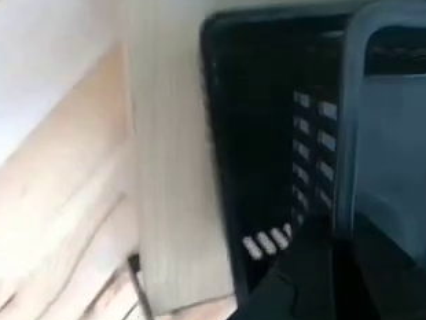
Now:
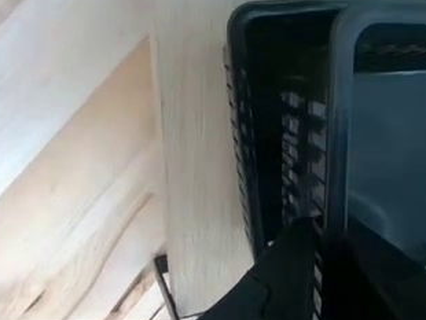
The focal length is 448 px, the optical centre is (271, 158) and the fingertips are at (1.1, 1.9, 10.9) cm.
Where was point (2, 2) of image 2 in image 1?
out of view
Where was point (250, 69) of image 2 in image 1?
[223, 74]
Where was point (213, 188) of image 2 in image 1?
[185, 190]
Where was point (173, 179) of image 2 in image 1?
[146, 179]
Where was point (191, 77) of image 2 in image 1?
[162, 81]
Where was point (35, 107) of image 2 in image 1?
[5, 108]
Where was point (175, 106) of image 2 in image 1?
[146, 109]
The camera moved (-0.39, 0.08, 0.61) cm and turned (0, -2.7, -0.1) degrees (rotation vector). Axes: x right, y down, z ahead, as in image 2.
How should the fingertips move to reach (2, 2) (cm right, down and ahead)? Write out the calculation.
In image 1: out of view, so can't triangulate
Estimated depth ≈ 17.9 cm
Right of the camera ≈ -10.9 cm
Down from the camera ≈ -6.3 cm
Offset = (right, down, depth) - fingertips = (-10.9, -6.3, 17.9) - (1.1, 1.9, 10.9) = (-12.0, -8.2, 7.0) cm
Is that point where the fingertips would close? no
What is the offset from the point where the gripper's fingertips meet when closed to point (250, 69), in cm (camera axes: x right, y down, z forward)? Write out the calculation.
In image 1: (223, 74)
Lens distortion: small
Without the rotation = (223, 74) rotated by (0, 2.7, 0.1) degrees = (244, 74)
Parallax in x = 244 - 250 = -6 px, too small to triangulate
Estimated depth ≈ 13.2 cm
Right of the camera = (x - centre x) * depth / focal length = (250 - 271) * 13.2 / 448 = -0.6 cm
Down from the camera = (y - centre y) * depth / focal length = (69 - 158) * 13.2 / 448 = -2.6 cm
Offset = (right, down, depth) - fingertips = (-0.6, -2.6, 13.2) - (1.1, 1.9, 10.9) = (-1.7, -4.5, 2.3) cm
Is that point where the fingertips would close? no
